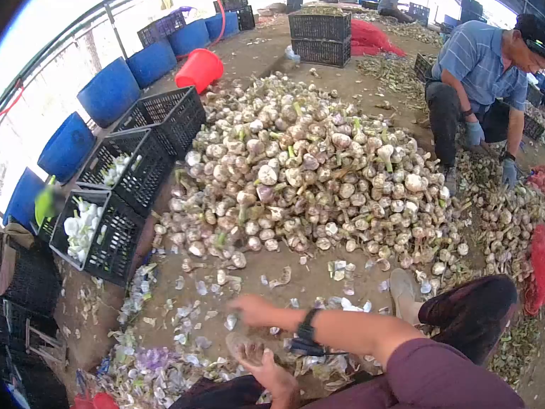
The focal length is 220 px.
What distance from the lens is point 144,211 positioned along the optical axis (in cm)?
78.9

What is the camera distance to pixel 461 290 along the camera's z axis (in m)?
0.329

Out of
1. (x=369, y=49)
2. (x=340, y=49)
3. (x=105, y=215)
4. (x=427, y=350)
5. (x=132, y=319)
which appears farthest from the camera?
(x=369, y=49)

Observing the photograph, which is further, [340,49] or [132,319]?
[340,49]

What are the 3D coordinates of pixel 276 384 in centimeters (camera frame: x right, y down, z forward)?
(-0.1, 29.7, 27.1)

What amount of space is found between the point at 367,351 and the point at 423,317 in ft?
1.206

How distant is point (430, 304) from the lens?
0.447 meters

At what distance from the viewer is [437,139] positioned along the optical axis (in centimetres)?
75.8

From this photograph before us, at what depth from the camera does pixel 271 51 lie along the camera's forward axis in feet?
4.917

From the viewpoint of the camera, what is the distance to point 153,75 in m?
1.599

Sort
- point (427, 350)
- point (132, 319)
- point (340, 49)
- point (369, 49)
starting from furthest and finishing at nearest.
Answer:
1. point (369, 49)
2. point (340, 49)
3. point (132, 319)
4. point (427, 350)

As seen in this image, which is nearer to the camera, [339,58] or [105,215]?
[105,215]

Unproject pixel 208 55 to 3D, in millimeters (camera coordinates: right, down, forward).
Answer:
(-438, -957, 1131)

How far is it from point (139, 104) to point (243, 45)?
1433mm

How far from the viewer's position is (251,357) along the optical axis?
358mm

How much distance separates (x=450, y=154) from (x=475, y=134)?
0.744ft

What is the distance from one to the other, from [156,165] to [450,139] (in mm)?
1256

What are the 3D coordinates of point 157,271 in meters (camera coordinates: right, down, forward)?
(-0.498, 0.280, 0.810)

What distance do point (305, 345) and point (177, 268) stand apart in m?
0.649

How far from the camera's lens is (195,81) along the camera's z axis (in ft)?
3.977

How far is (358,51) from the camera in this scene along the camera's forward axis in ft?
5.157

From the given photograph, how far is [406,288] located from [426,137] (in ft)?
3.242

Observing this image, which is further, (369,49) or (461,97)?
(369,49)
